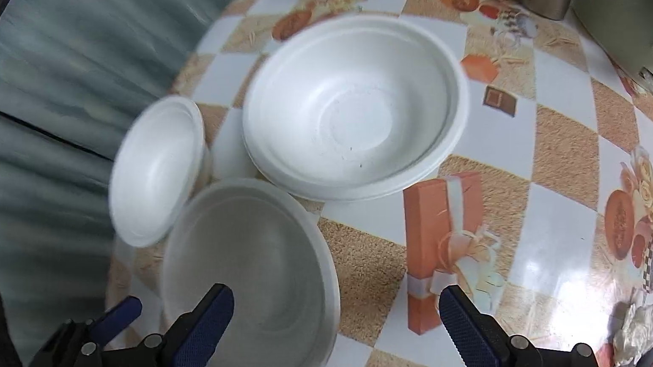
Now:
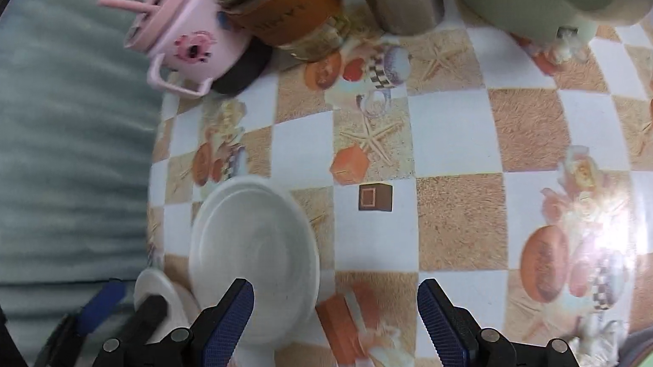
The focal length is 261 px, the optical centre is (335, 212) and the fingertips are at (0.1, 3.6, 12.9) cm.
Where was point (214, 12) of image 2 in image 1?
out of view
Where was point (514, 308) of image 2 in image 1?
[597, 252]
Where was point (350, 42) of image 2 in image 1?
out of view
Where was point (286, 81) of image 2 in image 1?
out of view
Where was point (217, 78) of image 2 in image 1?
out of view
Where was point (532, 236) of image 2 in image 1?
[613, 193]
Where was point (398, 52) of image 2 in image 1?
[528, 19]
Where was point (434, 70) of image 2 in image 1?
[554, 44]
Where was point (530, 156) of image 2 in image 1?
[615, 134]
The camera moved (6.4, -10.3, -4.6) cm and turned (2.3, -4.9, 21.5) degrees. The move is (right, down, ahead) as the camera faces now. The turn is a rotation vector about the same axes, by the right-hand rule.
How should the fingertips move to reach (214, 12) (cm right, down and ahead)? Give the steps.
Match in image 1: out of view, so can't triangulate
Depth by eye ~ 15.7 cm
Right of the camera ~ -10.4 cm
Down from the camera ~ -17.3 cm
Offset = (right, down, depth) - fingertips = (-10.4, -17.3, 15.7) - (0.1, 3.6, 12.9) = (-10.5, -20.9, 2.8) cm
Between the fingers? no
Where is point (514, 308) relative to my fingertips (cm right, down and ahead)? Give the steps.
Match in image 1: (597, 252)
Lens distortion: too large to triangulate
Depth by eye ~ 13.8 cm
Right of the camera ~ 12.1 cm
Down from the camera ~ 6.5 cm
Offset = (right, down, depth) - fingertips = (12.1, 6.5, 13.8) - (0.1, 3.6, 12.9) = (12.0, 2.9, 0.9) cm
Between the fingers? no
